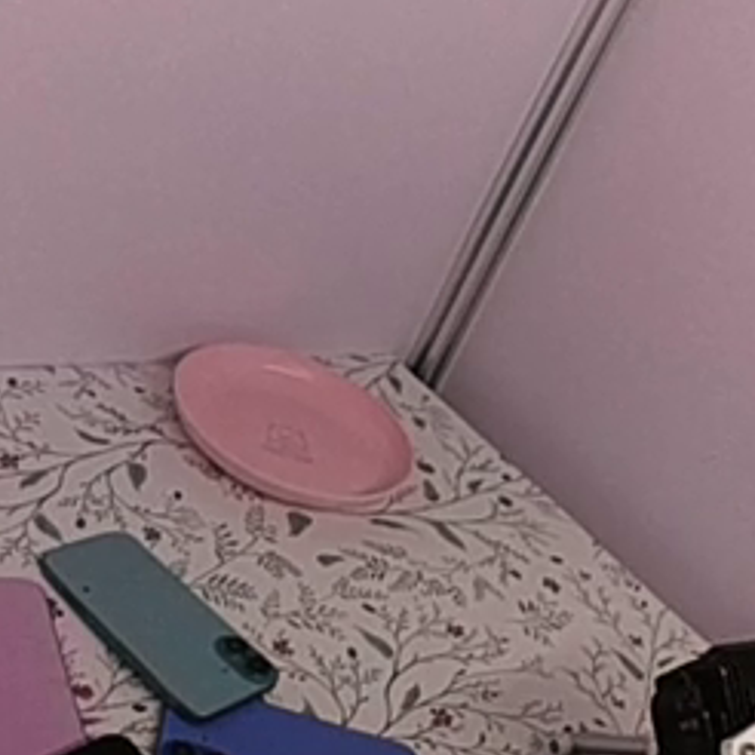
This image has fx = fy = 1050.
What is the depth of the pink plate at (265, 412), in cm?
81.2
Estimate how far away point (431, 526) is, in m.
0.80
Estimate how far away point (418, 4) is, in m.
0.78
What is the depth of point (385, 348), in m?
1.03
